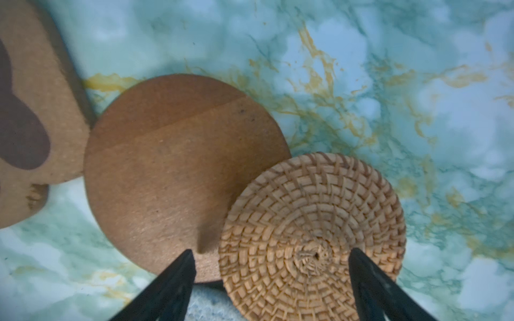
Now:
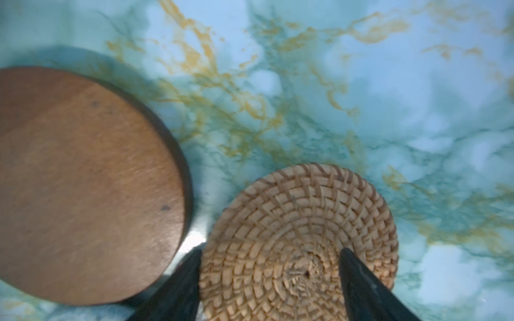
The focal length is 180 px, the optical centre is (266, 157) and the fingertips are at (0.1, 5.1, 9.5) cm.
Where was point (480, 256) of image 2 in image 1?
[511, 270]
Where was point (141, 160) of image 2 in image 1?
[268, 161]
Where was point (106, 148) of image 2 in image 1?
[242, 148]
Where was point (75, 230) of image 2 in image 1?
[195, 215]
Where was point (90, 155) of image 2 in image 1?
[227, 152]
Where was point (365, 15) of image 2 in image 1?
[455, 66]
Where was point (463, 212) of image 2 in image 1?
[504, 232]
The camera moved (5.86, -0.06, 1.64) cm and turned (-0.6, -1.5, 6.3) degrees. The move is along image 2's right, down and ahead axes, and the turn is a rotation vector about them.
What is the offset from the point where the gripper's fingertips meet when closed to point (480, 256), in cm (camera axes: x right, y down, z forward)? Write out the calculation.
In image 1: (511, 270)
Lens distortion: small
Corrected for the turn = (511, 270) rotated by (0.6, 1.5, -6.3) degrees = (535, 243)
Disparity in x = 535 - 480 = 55 px
Pixels from centre = 535 - 266 = 269 px
Depth = (focal length * move right - pixels from centre * move ahead) / disparity = (180 * 5.86 - 269 * 1.64) / 55 = (1054.8 - 441.16) / 55 = 613.64 / 55 = 11.2 cm
Right of the camera: about 13.3 cm
Down from the camera: about 5.9 cm
Offset = (right, down, depth) - fingertips = (13.3, 5.9, 11.2) - (0.1, 5.1, 9.5) = (13.2, 0.8, 1.7) cm
Between the fingers? no
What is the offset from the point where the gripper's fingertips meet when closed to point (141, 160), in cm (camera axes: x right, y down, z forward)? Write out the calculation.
In image 1: (268, 161)
Lens distortion: small
Corrected for the turn = (268, 161) rotated by (0.6, 1.5, -6.3) degrees = (273, 159)
Disparity in x = 273 - 141 = 132 px
Pixels from centre = 273 - 266 = 7 px
Depth = (focal length * move right - pixels from centre * move ahead) / disparity = (180 * 5.86 - 7 * 1.64) / 132 = (1054.8 - 11.48) / 132 = 1043.32 / 132 = 7.9 cm
Right of the camera = (x - centre x) * depth / focal length = (141 - 266) * 7.9 / 180 = -5.5 cm
Down from the camera = (y - centre y) * depth / focal length = (160 - 157) * 7.9 / 180 = 0.1 cm
Offset = (right, down, depth) - fingertips = (-5.5, 0.1, 7.9) - (0.1, 5.1, 9.5) = (-5.6, -5.0, -1.6) cm
Between the fingers? no
